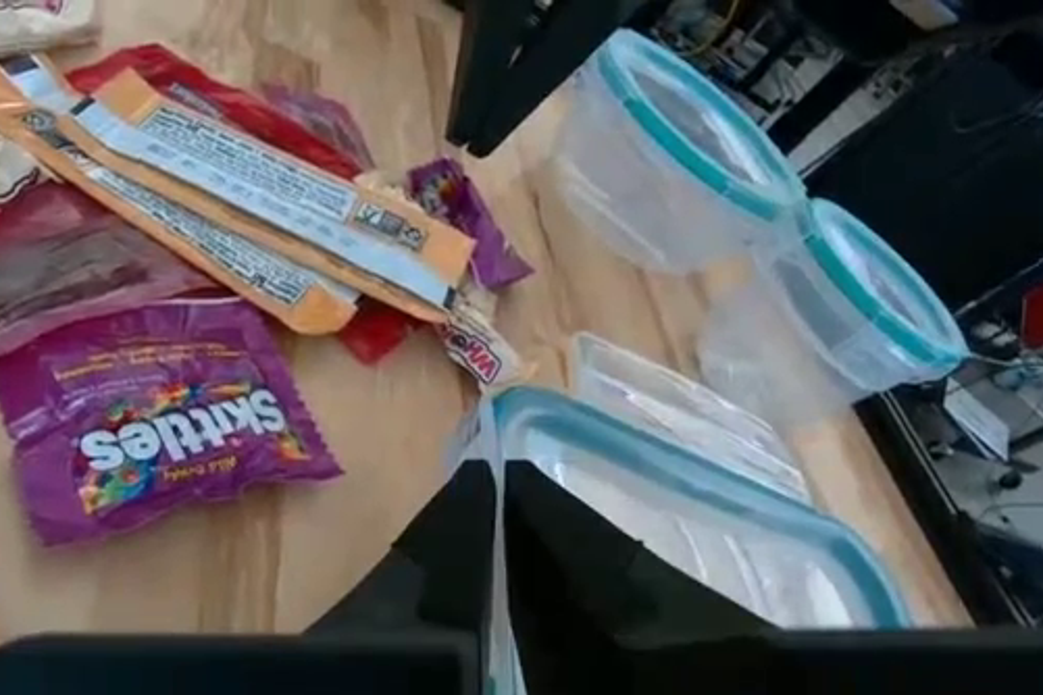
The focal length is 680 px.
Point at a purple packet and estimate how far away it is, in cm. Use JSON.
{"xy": [155, 413], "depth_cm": 18.0}
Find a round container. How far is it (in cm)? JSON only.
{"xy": [681, 184], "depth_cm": 36.3}
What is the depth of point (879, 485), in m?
0.420
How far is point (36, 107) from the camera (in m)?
0.233
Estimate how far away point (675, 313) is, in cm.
42.0
